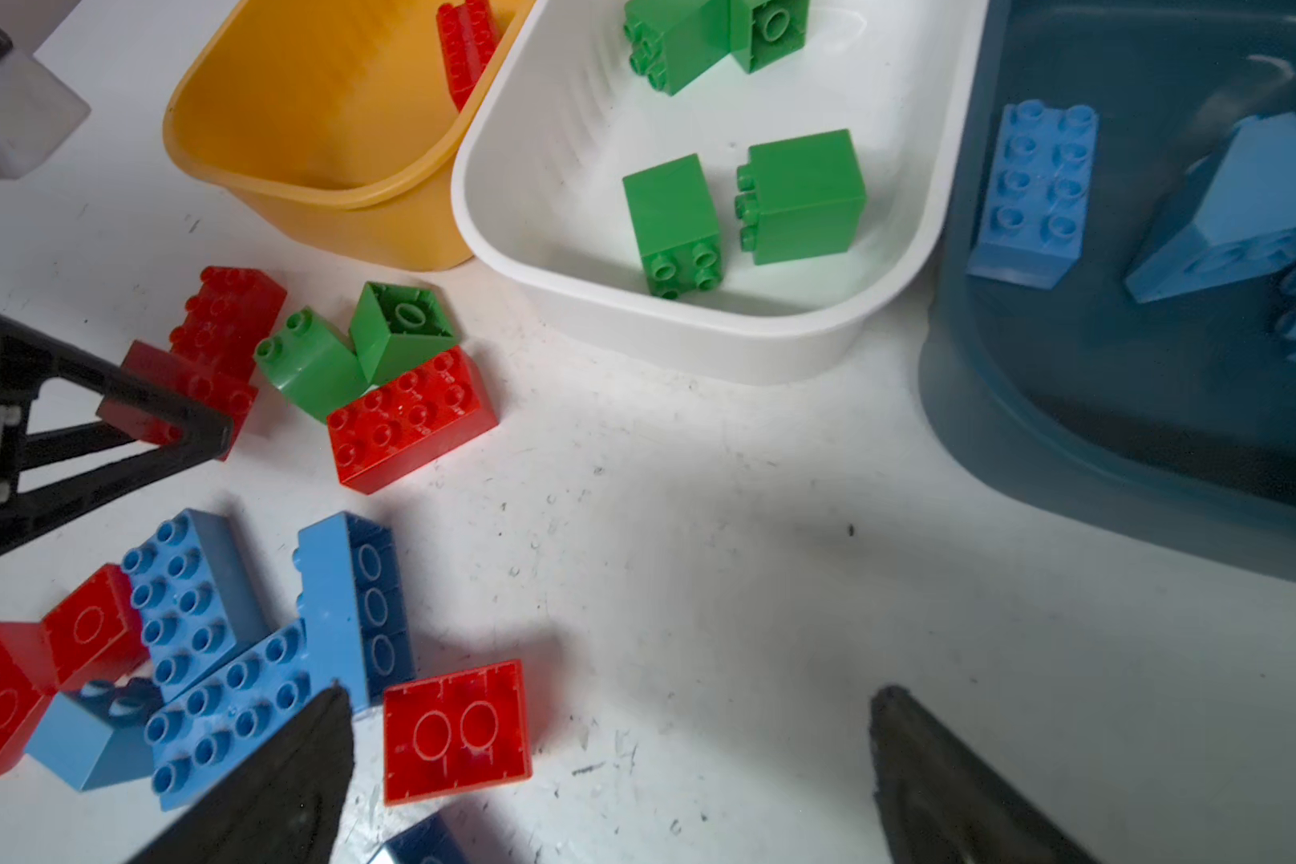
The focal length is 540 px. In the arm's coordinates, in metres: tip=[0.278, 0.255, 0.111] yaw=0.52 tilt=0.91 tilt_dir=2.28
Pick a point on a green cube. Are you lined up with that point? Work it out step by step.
Green cube: at (799, 204)
Going straight down, the gripper lands at: (673, 688)
Offset right in the image ≈ 0.060 m
Offset up in the image ≈ 0.153 m
Image right, in the arm's axes = (cos(yaw), sin(yaw)) = (cos(0.52), sin(0.52)) = (0.868, 0.497)
Image up, in the arm's axes = (-sin(yaw), cos(yaw)) = (-0.497, 0.868)
Move = offset right × image right + offset up × image up = 0.060 × (0.868, 0.497) + 0.153 × (-0.497, 0.868) = (-0.024, 0.163) m
Goal = tip + move = (0.278, 0.255) + (-0.024, 0.163) = (0.254, 0.418) m
Length of the move = √((-0.024)² + 0.163²) = 0.165 m
Lined up (within 0.02 m)? 0.165 ≥ 0.02, so no
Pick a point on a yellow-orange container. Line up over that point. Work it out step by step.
Yellow-orange container: at (313, 117)
Going straight down, the gripper lands at: (673, 688)
Offset right in the image ≈ -0.191 m
Offset up in the image ≈ 0.275 m
Image right, in the arm's axes = (cos(yaw), sin(yaw)) = (cos(0.52), sin(0.52)) = (0.868, 0.497)
Image up, in the arm's axes = (-sin(yaw), cos(yaw)) = (-0.497, 0.868)
Move = offset right × image right + offset up × image up = -0.191 × (0.868, 0.497) + 0.275 × (-0.497, 0.868) = (-0.302, 0.144) m
Goal = tip + move = (0.278, 0.255) + (-0.302, 0.144) = (-0.024, 0.399) m
Length of the move = √((-0.302)² + 0.144²) = 0.335 m
Already lined up (within 0.02 m)? 0.335 ≥ 0.02, so no
